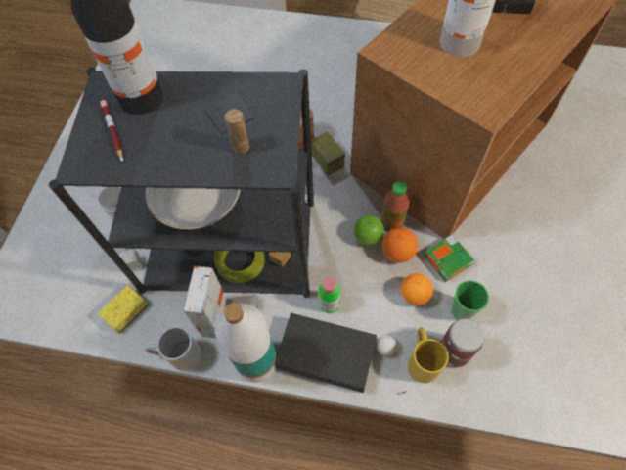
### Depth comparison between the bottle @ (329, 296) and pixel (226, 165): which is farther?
Probably the bottle @ (329, 296).

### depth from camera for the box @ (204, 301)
Its depth is about 39.4 in.

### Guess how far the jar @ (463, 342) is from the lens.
Estimated at 38.9 in.

